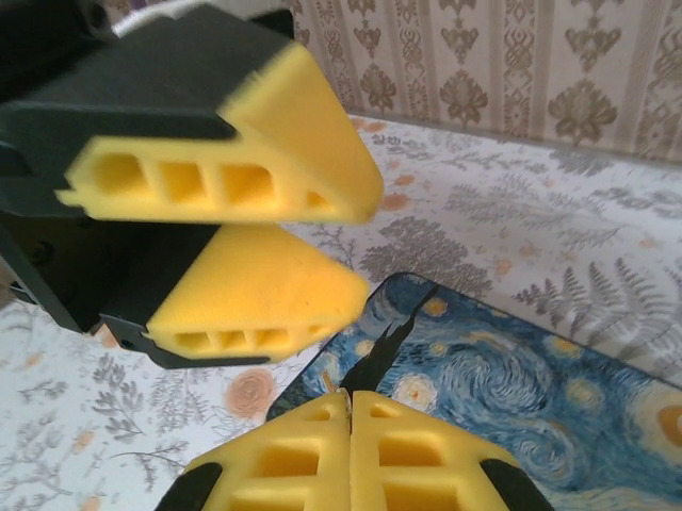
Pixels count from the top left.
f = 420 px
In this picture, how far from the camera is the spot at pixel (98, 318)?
It's about 4.9 in away.
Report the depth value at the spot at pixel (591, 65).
15.8 in.
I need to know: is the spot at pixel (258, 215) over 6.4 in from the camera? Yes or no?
no
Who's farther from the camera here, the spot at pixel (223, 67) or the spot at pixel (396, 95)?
Looks like the spot at pixel (396, 95).
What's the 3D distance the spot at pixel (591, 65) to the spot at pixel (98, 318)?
approx 18.5 in
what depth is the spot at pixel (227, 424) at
I'd estimate 12.1 in.
